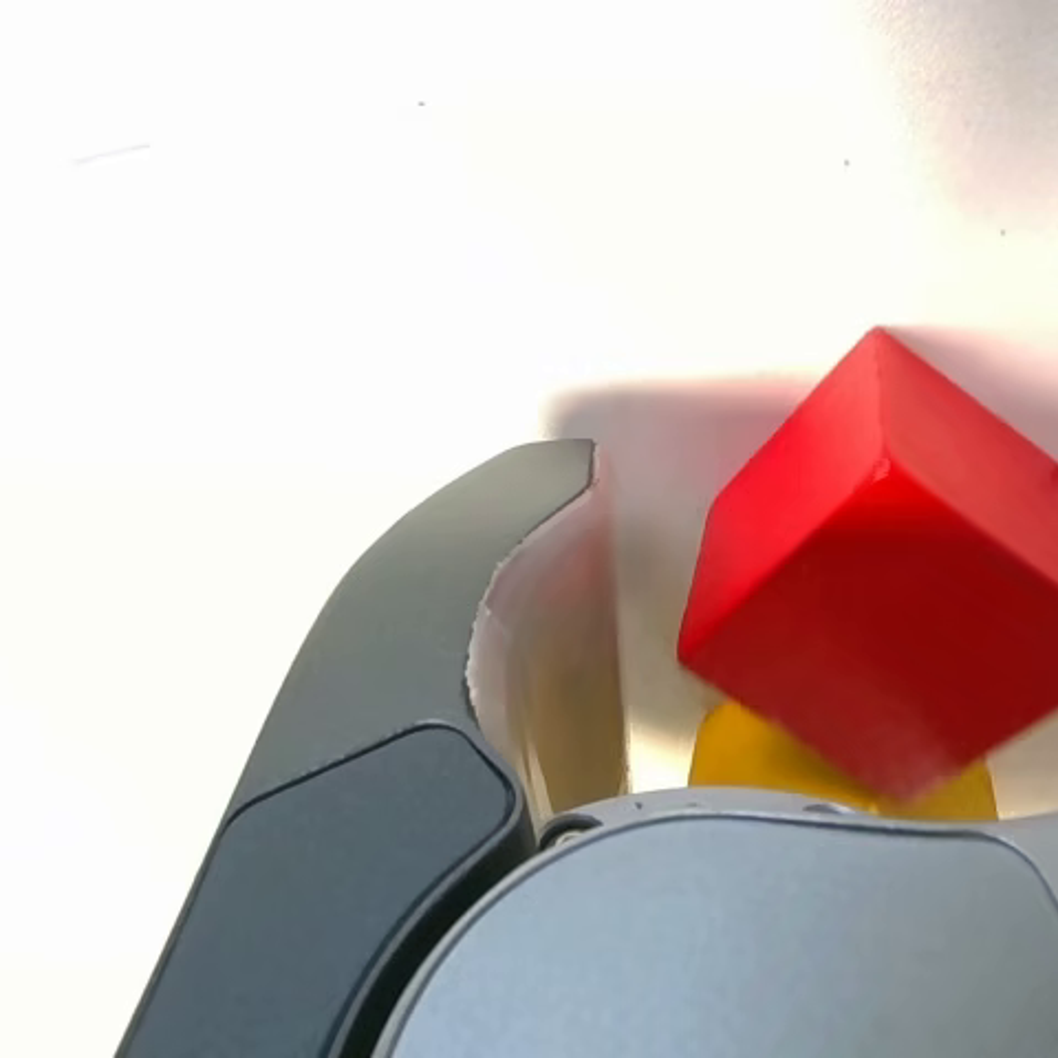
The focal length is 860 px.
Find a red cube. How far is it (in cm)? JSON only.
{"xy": [907, 563], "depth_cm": 9.7}
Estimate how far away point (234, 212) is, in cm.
12.9
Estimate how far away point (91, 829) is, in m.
0.257
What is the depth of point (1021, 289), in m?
0.113
